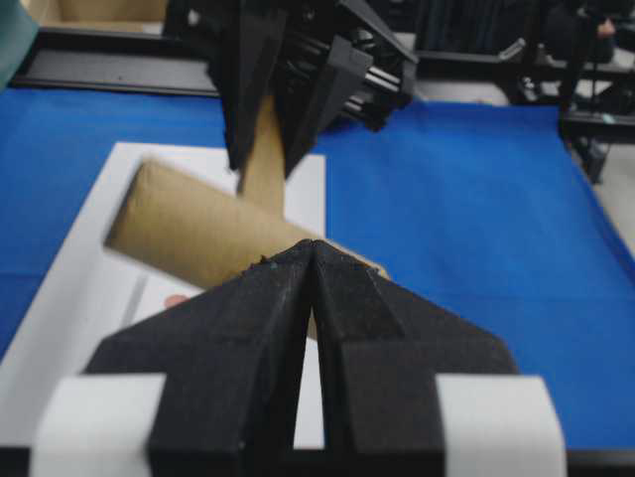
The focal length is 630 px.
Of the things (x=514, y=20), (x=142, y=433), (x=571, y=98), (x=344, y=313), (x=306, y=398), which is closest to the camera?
(x=142, y=433)

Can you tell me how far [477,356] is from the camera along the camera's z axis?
0.255ft

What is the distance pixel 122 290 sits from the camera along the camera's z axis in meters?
0.487

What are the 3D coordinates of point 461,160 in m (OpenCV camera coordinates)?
(0.167, -0.081, 0.682)

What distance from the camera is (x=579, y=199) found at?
63.2 centimetres

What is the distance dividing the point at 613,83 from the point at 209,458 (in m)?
0.938

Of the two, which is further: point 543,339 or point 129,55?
point 129,55

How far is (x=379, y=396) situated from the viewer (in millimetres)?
72

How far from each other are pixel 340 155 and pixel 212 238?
0.476 metres

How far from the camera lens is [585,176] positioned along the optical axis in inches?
25.78

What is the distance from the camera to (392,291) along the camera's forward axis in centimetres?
11.6

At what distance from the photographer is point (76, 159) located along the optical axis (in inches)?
25.04

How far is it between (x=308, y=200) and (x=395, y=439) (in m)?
0.539

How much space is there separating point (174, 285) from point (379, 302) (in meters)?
0.382

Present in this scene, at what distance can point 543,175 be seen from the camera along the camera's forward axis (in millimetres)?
667

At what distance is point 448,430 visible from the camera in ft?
0.217

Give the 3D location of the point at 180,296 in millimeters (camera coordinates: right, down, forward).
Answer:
(-92, 45, 459)

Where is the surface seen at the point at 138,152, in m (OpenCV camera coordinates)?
(-0.175, -0.085, 0.654)

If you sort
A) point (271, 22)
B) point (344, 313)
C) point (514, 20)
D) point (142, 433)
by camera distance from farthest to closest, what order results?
point (514, 20) > point (271, 22) > point (344, 313) > point (142, 433)

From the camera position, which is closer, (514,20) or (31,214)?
(31,214)

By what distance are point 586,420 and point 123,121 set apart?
0.546m

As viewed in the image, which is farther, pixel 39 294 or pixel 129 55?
pixel 129 55
